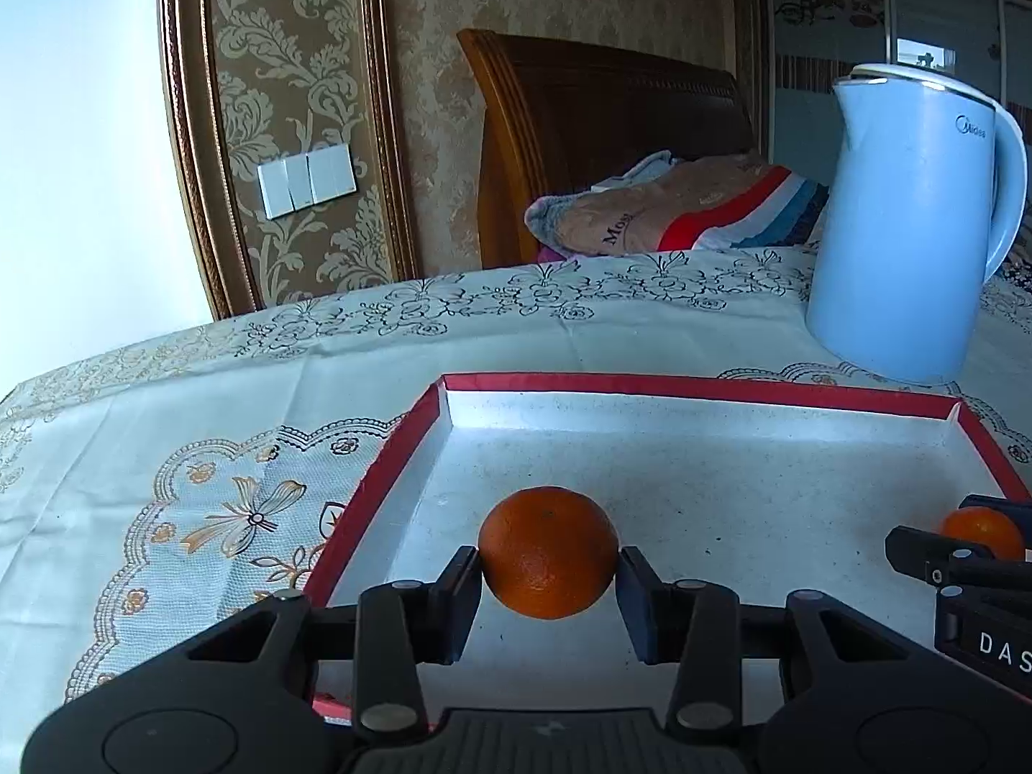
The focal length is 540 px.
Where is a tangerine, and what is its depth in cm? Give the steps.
Position in the image: (547, 543)
Endpoints: (535, 487), (563, 616)
Span in the image = √((563 − 535)² + (616 − 487)²) = 132 px
Real span ≈ 3.7 cm
Depth = focal length × real span / span in the image = 540 × 3.7 / 132 = 15.1 cm
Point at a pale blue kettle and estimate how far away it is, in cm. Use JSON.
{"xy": [927, 196], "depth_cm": 28.0}
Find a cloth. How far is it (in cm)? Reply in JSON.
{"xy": [172, 478], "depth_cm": 28.6}
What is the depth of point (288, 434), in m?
0.320
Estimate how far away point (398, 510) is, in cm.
24.6
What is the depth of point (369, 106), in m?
0.788
